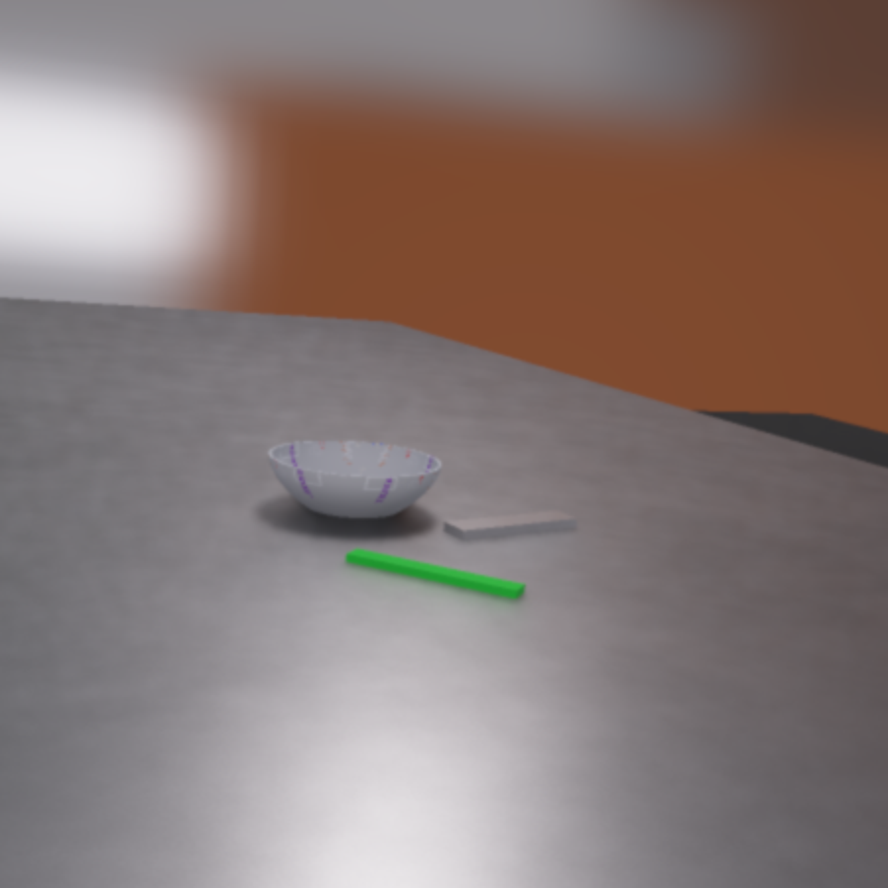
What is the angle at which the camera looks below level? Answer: 11 deg
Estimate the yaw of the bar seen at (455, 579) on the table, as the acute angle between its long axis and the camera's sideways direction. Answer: 25 deg
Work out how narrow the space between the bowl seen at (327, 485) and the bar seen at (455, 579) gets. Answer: 0.050 m
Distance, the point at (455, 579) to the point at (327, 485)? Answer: 0.102 m
